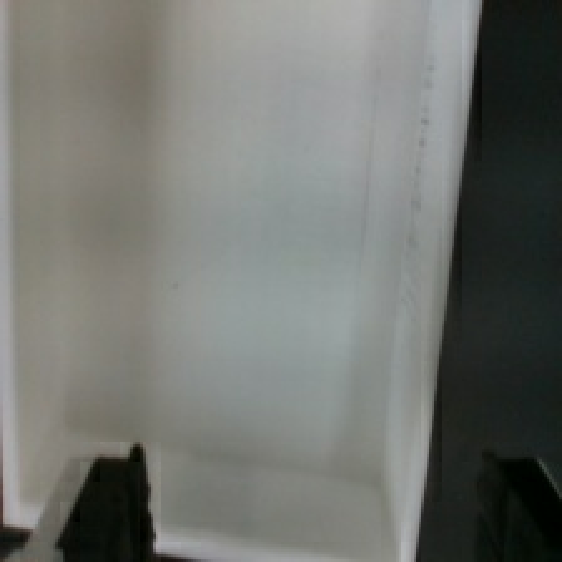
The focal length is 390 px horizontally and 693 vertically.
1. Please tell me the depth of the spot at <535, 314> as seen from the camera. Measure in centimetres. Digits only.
17.8
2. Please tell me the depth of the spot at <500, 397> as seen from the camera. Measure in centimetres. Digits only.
18.4
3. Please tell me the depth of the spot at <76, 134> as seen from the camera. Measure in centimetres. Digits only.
16.9
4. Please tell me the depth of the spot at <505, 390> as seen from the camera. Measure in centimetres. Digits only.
18.3
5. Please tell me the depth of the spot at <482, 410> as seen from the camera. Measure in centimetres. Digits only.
18.4
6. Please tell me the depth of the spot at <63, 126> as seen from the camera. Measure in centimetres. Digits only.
16.8
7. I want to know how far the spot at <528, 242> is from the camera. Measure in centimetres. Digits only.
17.4
